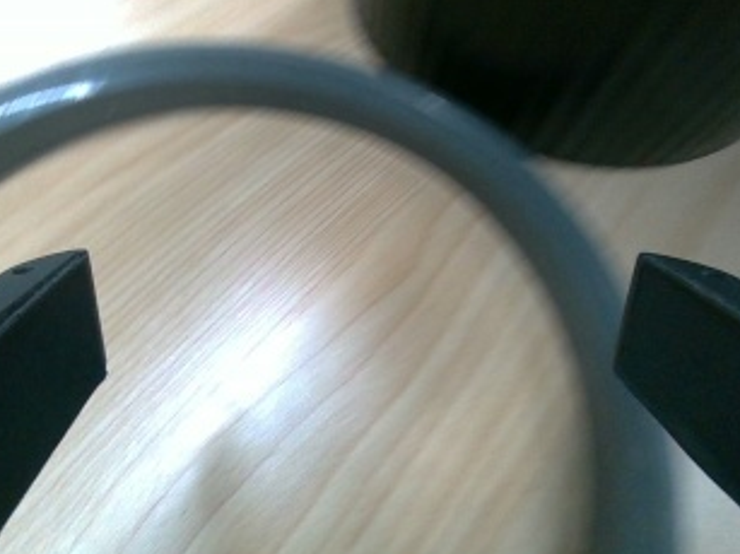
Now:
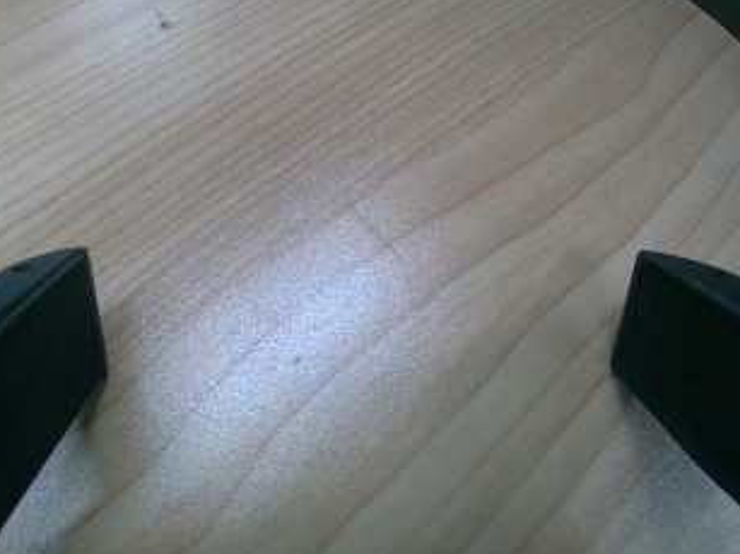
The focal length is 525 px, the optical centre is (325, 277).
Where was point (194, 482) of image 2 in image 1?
out of view
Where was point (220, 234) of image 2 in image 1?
[123, 428]
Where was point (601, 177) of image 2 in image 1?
[385, 342]
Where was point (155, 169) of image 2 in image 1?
hidden
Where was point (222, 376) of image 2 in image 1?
[133, 535]
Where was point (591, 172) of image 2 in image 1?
[379, 339]
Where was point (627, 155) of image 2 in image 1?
[404, 322]
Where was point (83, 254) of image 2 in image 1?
on the gripper
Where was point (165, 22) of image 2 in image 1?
hidden
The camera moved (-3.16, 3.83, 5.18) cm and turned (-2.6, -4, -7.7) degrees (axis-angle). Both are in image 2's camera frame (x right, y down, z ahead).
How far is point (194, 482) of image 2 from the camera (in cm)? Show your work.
Same point in image 1: out of view, so can't triangulate
Depth by eye ≈ 8.8 cm
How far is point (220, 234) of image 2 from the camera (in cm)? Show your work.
Same point in image 1: (123, 428)
Lens distortion: small
Corrected for the turn = (123, 428) rotated by (2.6, 4, 7.7) degrees = (150, 374)
Parallax in y = 374 - 234 = 140 px
Pixels from centre = 374 - 277 = 97 px
Depth = (focal length · move down - pixels from centre · move ahead) / parallax = (525 · 3.83 - 97 · 5.18) / 140 = (2010.75 - 502.46) / 140 = 1508.29 / 140 = 10.8 cm
